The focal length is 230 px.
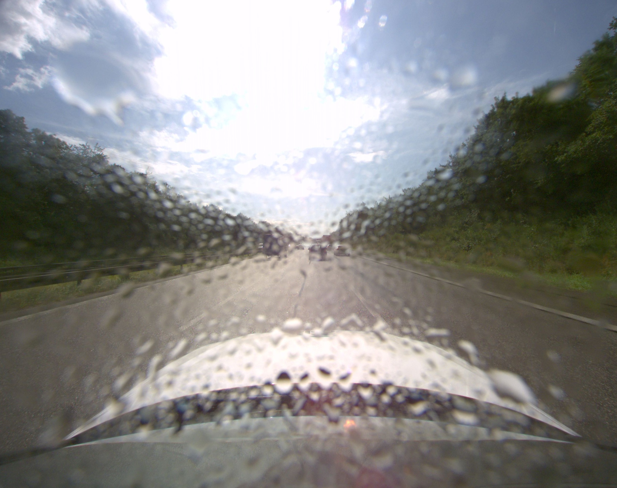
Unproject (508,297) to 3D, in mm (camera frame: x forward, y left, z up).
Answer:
(6110, -5179, -1442)

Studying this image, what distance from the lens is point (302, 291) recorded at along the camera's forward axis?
24.1 ft

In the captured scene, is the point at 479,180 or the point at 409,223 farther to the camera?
the point at 409,223

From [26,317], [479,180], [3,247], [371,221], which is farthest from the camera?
[371,221]

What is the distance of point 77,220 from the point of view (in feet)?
125

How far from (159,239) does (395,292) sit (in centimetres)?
5808

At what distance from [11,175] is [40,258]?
1262 centimetres

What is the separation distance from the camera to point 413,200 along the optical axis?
117ft

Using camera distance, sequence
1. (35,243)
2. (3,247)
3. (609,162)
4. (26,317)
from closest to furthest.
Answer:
(26,317)
(609,162)
(3,247)
(35,243)

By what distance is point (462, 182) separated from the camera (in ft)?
73.2

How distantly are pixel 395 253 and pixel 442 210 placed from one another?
8147 millimetres

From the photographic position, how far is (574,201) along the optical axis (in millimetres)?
14712

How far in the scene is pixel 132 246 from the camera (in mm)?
43702

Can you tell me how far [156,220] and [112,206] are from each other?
1838 cm

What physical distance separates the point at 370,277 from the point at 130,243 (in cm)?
5075

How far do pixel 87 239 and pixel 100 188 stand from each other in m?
11.1

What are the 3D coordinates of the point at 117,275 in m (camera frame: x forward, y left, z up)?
(10.30, 8.70, -1.45)

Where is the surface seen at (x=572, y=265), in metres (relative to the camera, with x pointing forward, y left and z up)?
(10.35, -11.66, -1.01)

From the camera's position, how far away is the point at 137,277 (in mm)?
9763

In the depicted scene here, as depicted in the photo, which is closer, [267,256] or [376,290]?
[376,290]

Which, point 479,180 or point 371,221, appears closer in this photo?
point 479,180

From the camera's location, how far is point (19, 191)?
30.8 meters

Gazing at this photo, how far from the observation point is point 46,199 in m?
35.7
